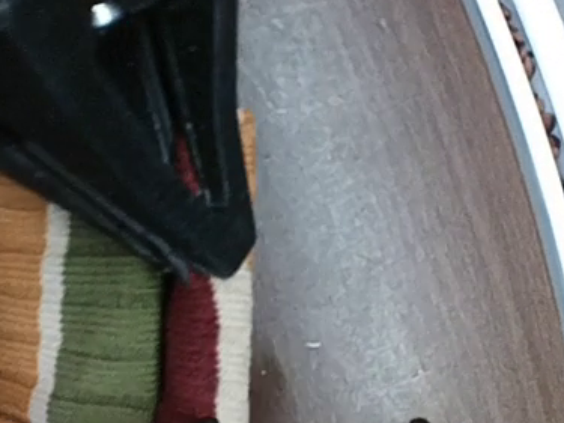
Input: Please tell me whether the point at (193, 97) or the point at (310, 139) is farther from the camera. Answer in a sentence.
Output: From the camera's viewpoint, the farther of the point at (193, 97) and the point at (310, 139) is the point at (310, 139).
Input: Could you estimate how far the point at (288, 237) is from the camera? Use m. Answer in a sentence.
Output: From the lens, the point at (288, 237) is about 0.136 metres away.
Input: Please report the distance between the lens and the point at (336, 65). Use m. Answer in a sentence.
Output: Seen from the camera, the point at (336, 65) lies at a depth of 0.144 metres.
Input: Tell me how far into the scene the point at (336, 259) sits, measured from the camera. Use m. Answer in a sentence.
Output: Measured from the camera, the point at (336, 259) is 0.139 metres away.
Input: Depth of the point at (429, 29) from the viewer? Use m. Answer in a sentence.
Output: The photo places the point at (429, 29) at a depth of 0.153 metres.
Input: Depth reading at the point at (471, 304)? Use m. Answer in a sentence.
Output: The point at (471, 304) appears at a camera distance of 0.146 metres.
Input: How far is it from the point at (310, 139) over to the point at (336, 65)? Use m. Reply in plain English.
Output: Straight-line distance, the point at (310, 139) to the point at (336, 65): 0.024 metres.
